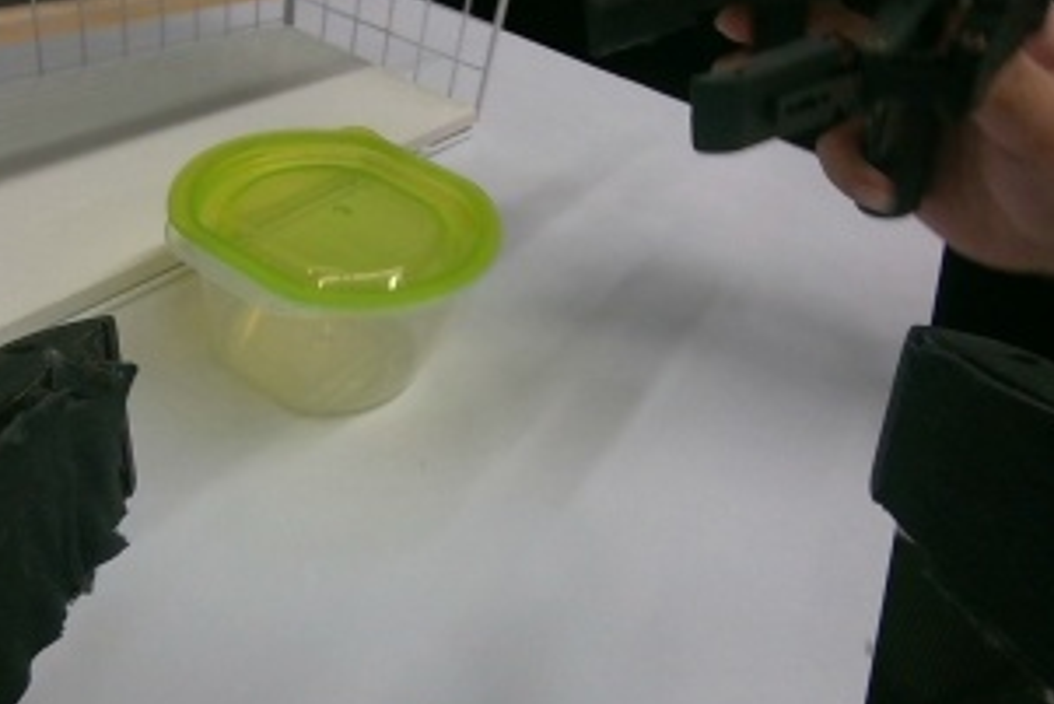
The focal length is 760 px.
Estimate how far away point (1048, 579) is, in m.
0.07
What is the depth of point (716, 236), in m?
0.42
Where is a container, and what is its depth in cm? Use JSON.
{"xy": [334, 264], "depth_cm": 23.0}
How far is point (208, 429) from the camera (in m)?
0.25
